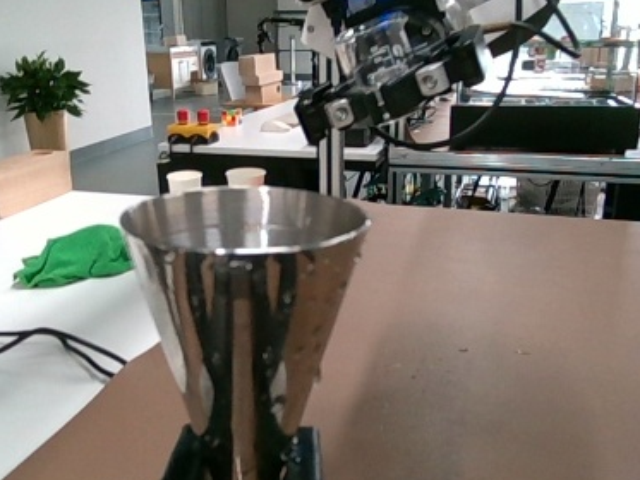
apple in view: No.
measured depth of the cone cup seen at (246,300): 110 mm.
